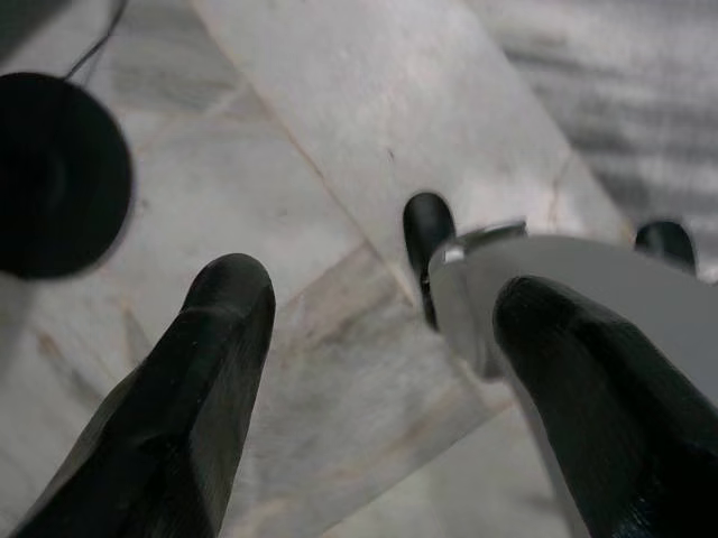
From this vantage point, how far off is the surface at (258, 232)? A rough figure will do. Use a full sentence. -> The camera sees the surface at (258, 232) at a depth of 641 mm.
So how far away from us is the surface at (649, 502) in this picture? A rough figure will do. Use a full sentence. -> The distance from the camera to the surface at (649, 502) is 61 mm.
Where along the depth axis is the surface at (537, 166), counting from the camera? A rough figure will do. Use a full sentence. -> The z-distance from the camera to the surface at (537, 166) is 606 mm.
